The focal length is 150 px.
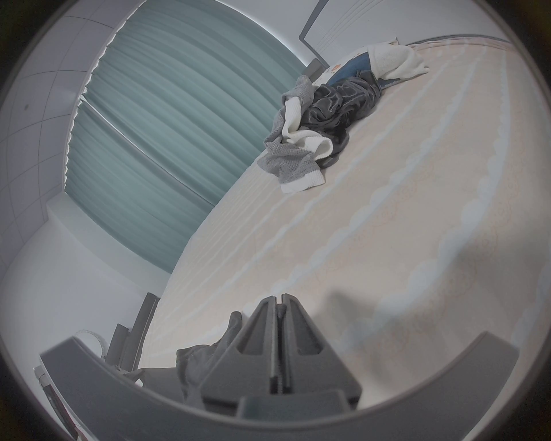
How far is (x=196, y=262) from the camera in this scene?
0.568m

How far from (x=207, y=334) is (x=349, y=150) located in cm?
38.1

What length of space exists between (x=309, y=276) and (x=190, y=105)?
1.706m

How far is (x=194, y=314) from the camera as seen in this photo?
0.285 meters

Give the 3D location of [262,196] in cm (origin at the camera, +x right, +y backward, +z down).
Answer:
(-3.3, -39.0, -6.4)

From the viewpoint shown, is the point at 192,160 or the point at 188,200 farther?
the point at 188,200

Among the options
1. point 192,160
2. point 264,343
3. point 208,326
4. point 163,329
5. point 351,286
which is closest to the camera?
point 264,343

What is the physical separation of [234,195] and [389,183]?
0.766 meters

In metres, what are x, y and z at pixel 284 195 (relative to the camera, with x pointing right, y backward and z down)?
(0.018, -0.291, -0.049)

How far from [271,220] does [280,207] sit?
0.028 m

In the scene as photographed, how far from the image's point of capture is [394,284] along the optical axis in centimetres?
8.0

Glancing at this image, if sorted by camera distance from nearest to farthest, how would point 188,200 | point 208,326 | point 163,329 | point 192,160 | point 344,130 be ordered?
point 208,326 < point 344,130 < point 163,329 < point 192,160 < point 188,200

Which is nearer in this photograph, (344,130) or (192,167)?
(344,130)

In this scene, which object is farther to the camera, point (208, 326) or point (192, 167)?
point (192, 167)

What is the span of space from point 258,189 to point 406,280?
17.28 inches

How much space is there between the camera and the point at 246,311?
0.171m

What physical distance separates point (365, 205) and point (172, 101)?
1794mm

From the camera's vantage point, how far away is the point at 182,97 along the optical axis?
101.1 cm

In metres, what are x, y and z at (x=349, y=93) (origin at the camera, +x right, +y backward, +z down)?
(0.141, -0.211, -0.243)

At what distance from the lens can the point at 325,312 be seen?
0.105 meters

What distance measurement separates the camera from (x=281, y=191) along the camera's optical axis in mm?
318

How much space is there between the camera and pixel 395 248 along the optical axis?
0.302 ft

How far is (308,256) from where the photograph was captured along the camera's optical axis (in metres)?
0.156
